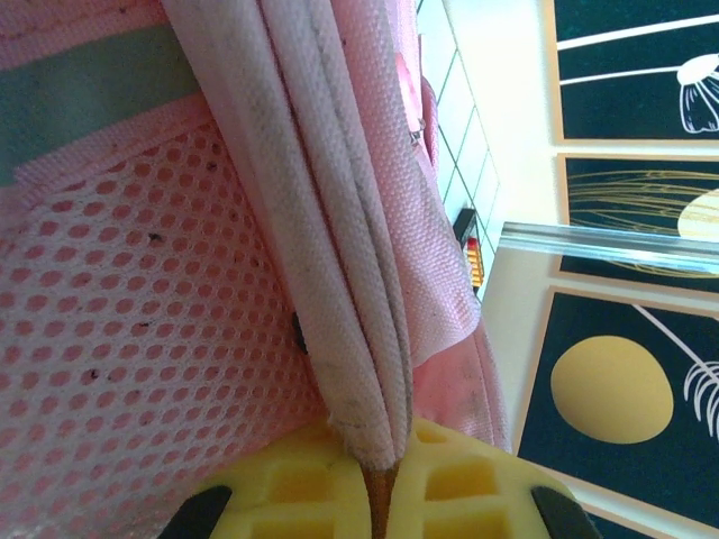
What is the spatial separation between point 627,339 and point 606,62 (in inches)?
18.88

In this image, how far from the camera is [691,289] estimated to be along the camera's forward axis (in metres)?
0.75

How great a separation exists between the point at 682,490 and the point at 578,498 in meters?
0.14

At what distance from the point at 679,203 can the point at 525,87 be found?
327 millimetres

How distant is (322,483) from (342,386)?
0.046ft

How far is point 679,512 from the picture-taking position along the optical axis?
0.65 metres

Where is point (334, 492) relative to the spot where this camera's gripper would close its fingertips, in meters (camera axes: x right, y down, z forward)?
(-0.005, -0.003, -0.032)

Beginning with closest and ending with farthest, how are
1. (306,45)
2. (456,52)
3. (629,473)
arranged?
1. (306,45)
2. (456,52)
3. (629,473)

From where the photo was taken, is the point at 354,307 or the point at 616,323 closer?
the point at 354,307

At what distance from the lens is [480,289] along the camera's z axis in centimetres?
77.3

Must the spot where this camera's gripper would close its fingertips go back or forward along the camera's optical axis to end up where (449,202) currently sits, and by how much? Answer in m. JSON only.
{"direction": "forward", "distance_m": 0.499}

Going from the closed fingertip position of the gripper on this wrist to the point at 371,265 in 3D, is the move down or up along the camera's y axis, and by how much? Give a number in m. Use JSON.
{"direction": "up", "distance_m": 0.035}

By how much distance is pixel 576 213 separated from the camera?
793 millimetres

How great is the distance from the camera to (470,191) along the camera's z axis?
2.154 ft

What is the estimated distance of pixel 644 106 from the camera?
0.53 metres

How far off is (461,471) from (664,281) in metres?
0.87

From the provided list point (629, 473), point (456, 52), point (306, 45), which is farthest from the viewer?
point (629, 473)

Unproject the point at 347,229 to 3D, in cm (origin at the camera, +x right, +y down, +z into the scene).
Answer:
(-0.1, -0.6, 6.7)

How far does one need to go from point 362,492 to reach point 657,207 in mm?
804

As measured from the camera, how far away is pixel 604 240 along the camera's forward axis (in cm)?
81.3

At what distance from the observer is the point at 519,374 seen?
80.3 cm

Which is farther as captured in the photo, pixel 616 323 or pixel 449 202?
pixel 616 323

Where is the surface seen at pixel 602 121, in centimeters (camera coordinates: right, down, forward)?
(31.9, -19.6, 57.3)

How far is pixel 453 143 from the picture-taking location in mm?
570

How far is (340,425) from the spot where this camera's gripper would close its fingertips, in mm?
24

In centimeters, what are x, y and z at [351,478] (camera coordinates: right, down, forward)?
(-0.1, 3.0, 6.5)
